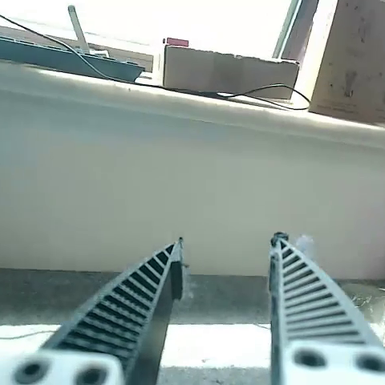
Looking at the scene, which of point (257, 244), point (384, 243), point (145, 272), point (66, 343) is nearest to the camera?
point (66, 343)

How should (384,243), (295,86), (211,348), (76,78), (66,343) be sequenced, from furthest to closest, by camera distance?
(384,243) → (295,86) → (76,78) → (211,348) → (66,343)

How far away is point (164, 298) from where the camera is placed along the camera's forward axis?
11.1 cm

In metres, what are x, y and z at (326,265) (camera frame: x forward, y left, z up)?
(0.610, -0.229, -0.125)

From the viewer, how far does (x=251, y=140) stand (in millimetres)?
508

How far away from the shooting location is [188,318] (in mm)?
440

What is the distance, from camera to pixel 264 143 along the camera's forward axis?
51.3 cm

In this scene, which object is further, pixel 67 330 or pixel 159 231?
pixel 159 231

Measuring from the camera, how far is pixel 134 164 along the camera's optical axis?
49.7cm

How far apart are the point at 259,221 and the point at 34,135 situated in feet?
1.114

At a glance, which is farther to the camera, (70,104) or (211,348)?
(70,104)

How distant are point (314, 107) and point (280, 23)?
1.196ft

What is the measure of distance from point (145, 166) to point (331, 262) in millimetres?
356

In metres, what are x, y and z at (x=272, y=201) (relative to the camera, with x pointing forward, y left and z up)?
(0.550, -0.124, -0.013)

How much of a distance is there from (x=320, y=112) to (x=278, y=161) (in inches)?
3.85

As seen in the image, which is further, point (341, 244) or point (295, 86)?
point (341, 244)

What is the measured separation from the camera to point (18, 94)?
17.50 inches

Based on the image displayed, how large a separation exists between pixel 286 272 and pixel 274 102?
0.438 meters

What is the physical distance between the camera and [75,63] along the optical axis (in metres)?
0.442

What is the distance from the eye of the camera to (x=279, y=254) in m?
0.116

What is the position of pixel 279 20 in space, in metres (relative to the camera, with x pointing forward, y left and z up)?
(0.792, -0.192, 0.379)

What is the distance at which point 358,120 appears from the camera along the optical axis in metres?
0.546

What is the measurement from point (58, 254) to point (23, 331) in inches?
5.83
